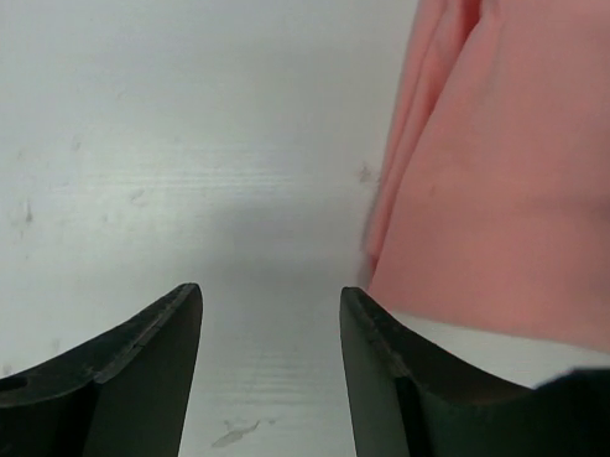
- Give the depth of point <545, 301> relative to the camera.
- 0.273 metres
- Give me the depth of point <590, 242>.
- 0.277 metres
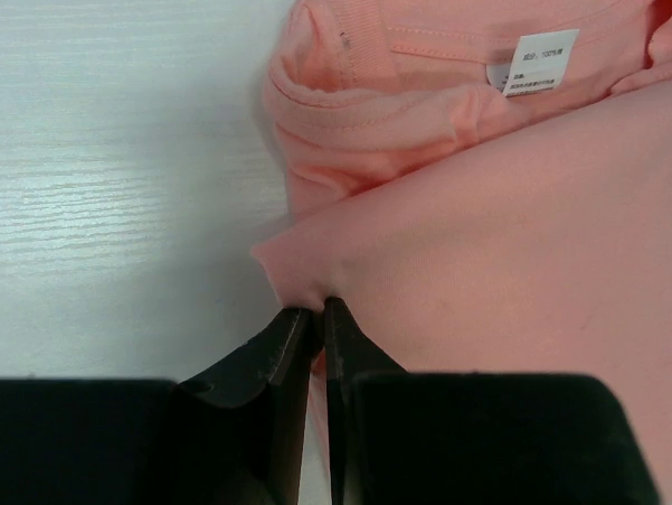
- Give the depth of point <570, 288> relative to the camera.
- 0.186 metres
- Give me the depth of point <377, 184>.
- 0.152 metres
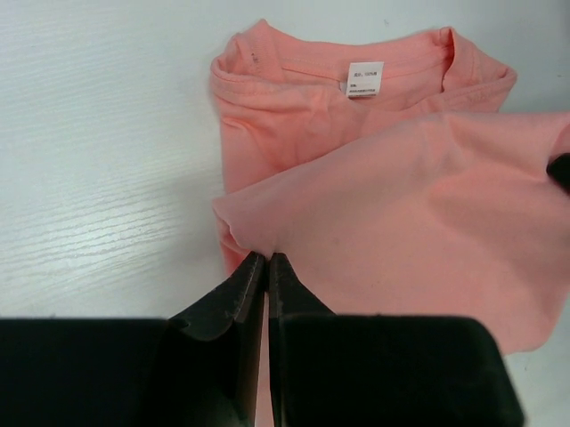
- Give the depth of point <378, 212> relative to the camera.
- 0.207 metres
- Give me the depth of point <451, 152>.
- 0.198 metres
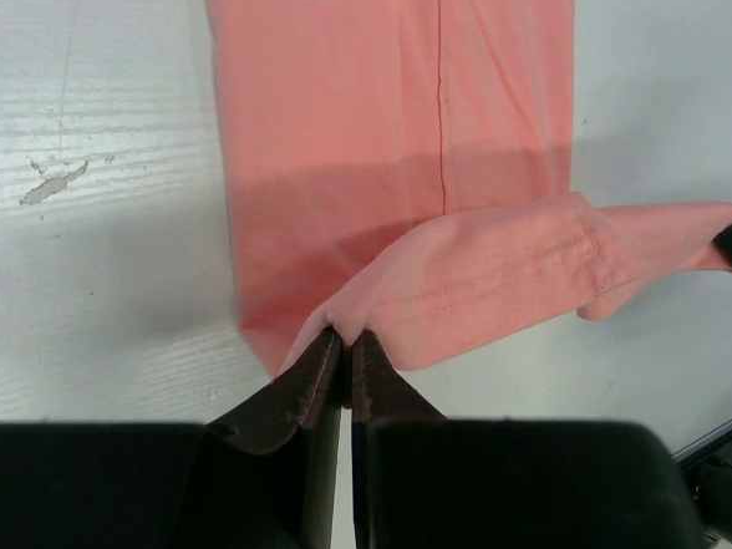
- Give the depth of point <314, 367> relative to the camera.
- 0.106 metres
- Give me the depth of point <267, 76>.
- 0.224 metres
